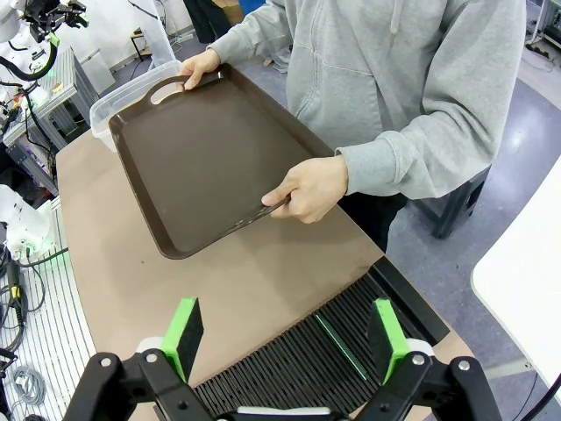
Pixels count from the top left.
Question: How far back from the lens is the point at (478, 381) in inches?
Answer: Approximately 3.0 inches.

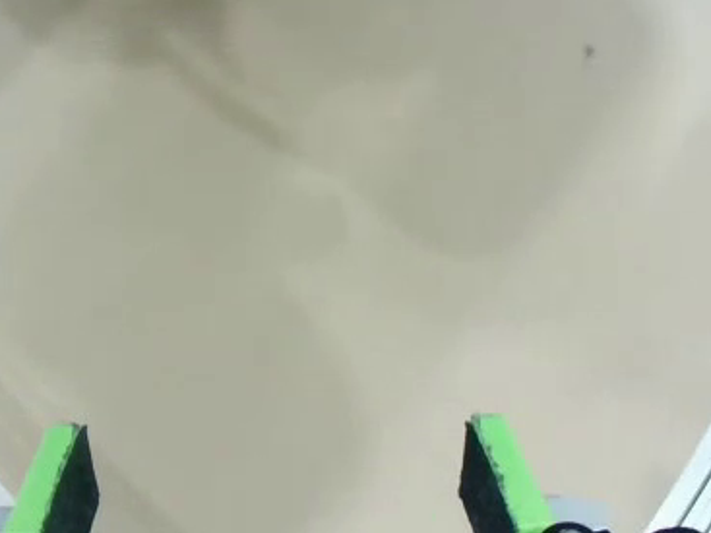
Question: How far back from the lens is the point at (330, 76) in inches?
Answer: Approximately 14.1 inches.

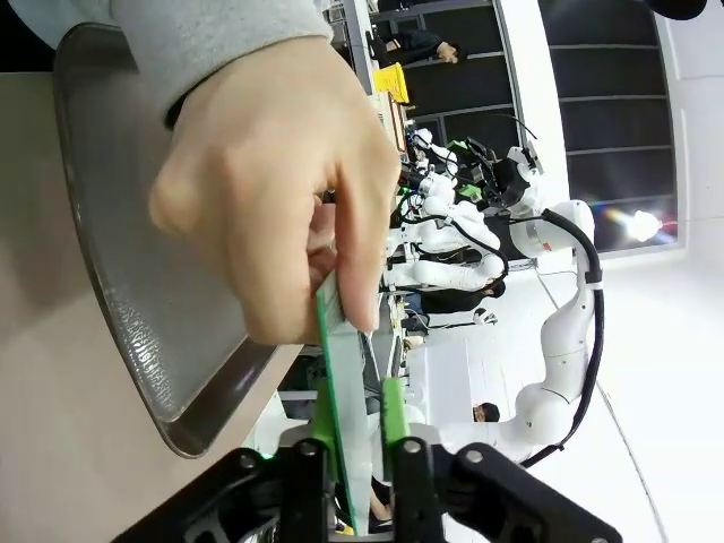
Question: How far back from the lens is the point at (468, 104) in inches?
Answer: Approximately 190.7 inches.

